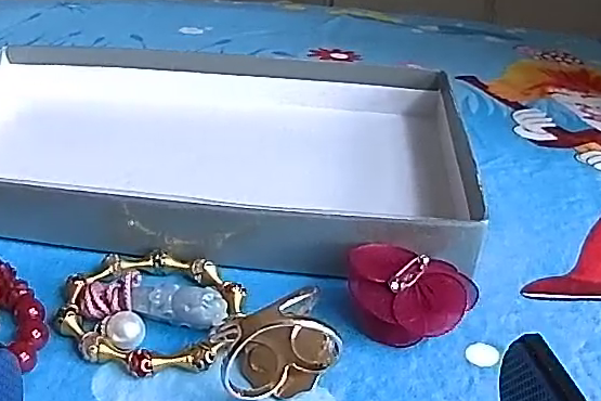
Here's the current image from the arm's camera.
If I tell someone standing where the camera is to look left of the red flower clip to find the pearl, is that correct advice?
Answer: yes
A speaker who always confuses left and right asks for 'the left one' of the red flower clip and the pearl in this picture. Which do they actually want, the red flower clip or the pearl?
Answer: the red flower clip
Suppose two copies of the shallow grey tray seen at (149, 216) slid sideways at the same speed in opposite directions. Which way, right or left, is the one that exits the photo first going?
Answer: left
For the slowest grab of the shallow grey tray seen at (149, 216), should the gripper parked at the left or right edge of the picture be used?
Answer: right
